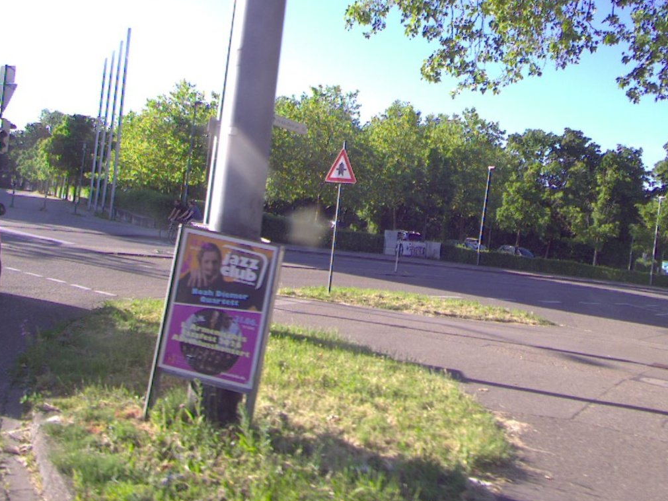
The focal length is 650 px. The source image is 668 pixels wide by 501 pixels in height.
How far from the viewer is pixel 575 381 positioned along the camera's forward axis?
758 centimetres

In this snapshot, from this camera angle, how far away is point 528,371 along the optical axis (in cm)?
799

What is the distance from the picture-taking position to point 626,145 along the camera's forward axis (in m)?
70.6

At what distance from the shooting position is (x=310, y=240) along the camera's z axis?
37.1m

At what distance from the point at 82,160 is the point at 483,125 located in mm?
35337

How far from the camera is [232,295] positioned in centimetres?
397

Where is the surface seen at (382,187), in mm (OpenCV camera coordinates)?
(4075, -5055, 53792)

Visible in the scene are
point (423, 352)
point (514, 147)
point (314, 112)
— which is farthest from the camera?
point (514, 147)

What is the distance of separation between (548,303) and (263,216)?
787 inches

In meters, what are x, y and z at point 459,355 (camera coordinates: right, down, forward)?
(1.69, 1.35, 8.66)

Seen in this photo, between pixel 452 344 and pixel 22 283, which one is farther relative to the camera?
pixel 22 283

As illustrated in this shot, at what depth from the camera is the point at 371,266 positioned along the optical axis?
29.5 meters

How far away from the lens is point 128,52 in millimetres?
36030

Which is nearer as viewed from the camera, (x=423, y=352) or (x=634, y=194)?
(x=423, y=352)

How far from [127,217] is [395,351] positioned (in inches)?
1255

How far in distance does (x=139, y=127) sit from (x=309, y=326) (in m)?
60.6

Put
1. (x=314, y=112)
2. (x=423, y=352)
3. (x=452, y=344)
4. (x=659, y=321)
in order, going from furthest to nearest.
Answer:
(x=314, y=112) > (x=659, y=321) > (x=452, y=344) > (x=423, y=352)

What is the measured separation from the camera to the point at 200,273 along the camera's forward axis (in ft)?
13.3

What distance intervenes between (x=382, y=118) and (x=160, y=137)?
71.8ft

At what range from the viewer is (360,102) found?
55124mm

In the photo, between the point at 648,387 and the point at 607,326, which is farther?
the point at 607,326

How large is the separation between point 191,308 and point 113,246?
18885 mm

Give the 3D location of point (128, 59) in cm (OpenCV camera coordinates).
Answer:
(-1107, -999, 3609)
